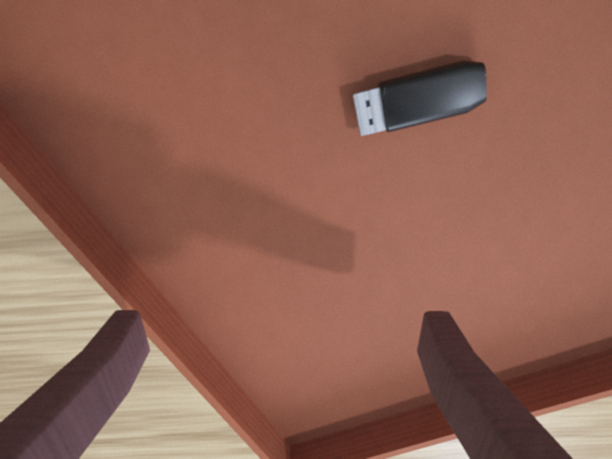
The depth at the tray seen at [318, 215] is 6.0 inches.
The camera's distance to the plug seen at [422, 98] comes out to 4.8 inches.
The camera is separated from the point at [376, 307] by 6.8 inches.
A string stretched from the tray seen at [318, 215] to the plug seen at [422, 98] would measure 2.3 inches.
Between the point at [601, 412] and the point at [224, 298], the one lying at greater depth is the point at [601, 412].
Of the point at [145, 432] and the point at [538, 235], the one in front from the camera's view is the point at [538, 235].
